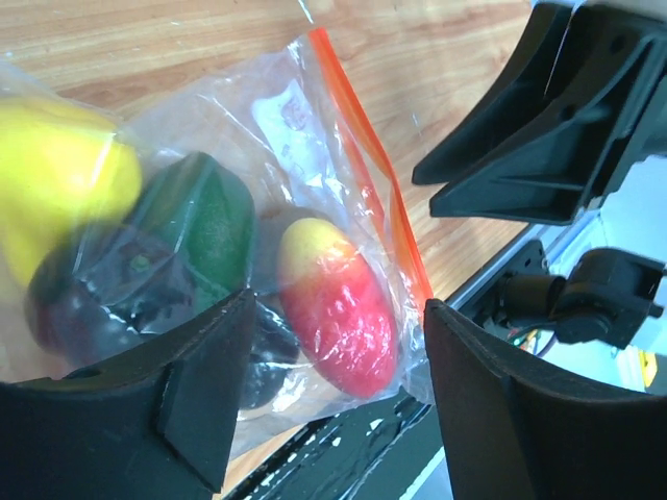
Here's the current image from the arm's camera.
As pictured, is the orange zip strip located at x=409, y=255 to the left or the right of the gripper fingers? Answer: right
Quick question: does the bag located at x=165, y=197 need to move left to line up with the motionless gripper? Answer: nope
i need to know: does the orange zip strip located at x=409, y=255 go farther from the camera or closer to the camera when it's moved to the bag located at x=165, y=197? Answer: closer
